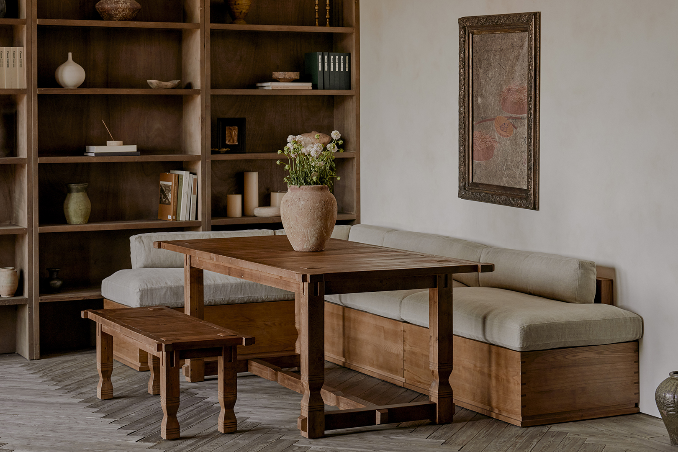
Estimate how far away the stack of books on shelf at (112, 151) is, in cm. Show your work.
Opposite edges: (84, 153), (139, 152)
Physical size ≈ 33.5 cm
Size in the image = √((139 - 84)² + (153 - 152)²) = 55 px
Focal length ≈ 930 px
Depth = focal length × physical size / size in the image = 930 × 33.5 / 55 = 566.5 cm
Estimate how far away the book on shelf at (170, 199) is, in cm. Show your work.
Opposite edges: (170, 172), (166, 220)
Physical size ≈ 29.9 cm
Size in the image = √((170 - 166)² + (220 - 172)²) = 48 px
Depth = focal length × physical size / size in the image = 930 × 29.9 / 48 = 579.3 cm
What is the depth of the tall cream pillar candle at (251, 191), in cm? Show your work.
Opposite edges: (251, 171), (251, 215)
Physical size ≈ 29.0 cm
Size in the image = 215 - 171 = 44 px
Depth = focal length × physical size / size in the image = 930 × 29.0 / 44 = 613.0 cm
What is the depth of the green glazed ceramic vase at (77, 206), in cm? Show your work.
Opposite edges: (77, 183), (77, 224)
Physical size ≈ 24.5 cm
Size in the image = 224 - 183 = 41 px
Depth = focal length × physical size / size in the image = 930 × 24.5 / 41 = 555.7 cm
